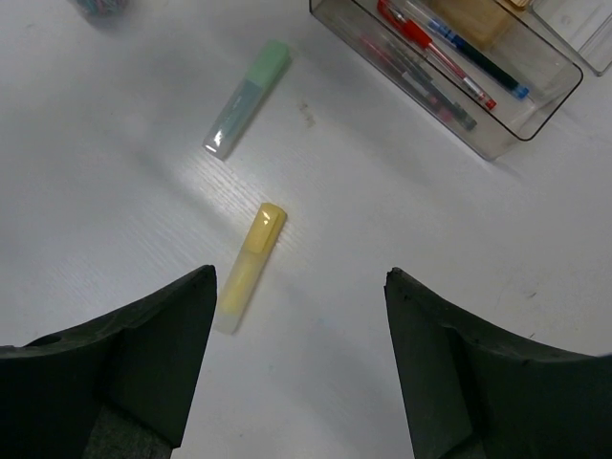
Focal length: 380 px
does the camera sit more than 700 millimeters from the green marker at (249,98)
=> no
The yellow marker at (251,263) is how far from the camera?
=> Looking through the camera, the yellow marker at (251,263) is about 321 millimeters away.
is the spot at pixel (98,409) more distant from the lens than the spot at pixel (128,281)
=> no
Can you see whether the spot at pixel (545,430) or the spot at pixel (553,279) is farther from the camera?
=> In this photo, of the spot at pixel (545,430) and the spot at pixel (553,279), the more distant one is the spot at pixel (553,279).
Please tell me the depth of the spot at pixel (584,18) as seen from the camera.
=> The spot at pixel (584,18) has a depth from the camera of 357 millimeters.
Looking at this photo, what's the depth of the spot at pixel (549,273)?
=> From the look of it, the spot at pixel (549,273) is 335 millimeters from the camera.
